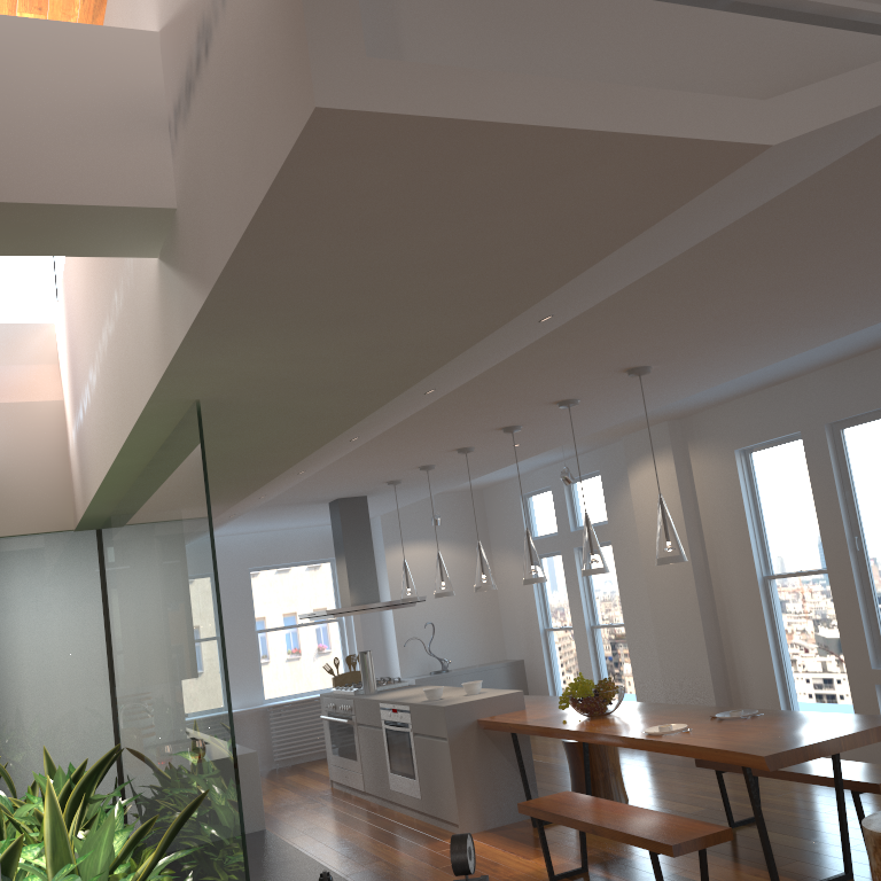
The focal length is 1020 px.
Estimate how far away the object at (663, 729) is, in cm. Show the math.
Opposite edges: (644, 732), (688, 726)
Real size ≈ 23.1 cm
Size in the image = √((688 − 644)² + (732 − 726)²) = 44 px
Distance from the camera = focal length × real size / size in the image = 1020 × 23.1 / 44 = 535.5 cm
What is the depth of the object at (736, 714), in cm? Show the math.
Opposite edges: (715, 715), (760, 713)
Real size ≈ 23.6 cm
Size in the image = √((760 − 715)² + (715 − 713)²) = 45 px
Distance from the camera = focal length × real size / size in the image = 1020 × 23.6 / 45 = 534.9 cm
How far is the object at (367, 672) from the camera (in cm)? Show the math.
Opposite edges: (365, 650), (370, 694)
Real size ≈ 37.4 cm
Size in the image = √((370 − 365)² + (694 − 650)²) = 44 px
Distance from the camera = focal length × real size / size in the image = 1020 × 37.4 / 44 = 867.0 cm
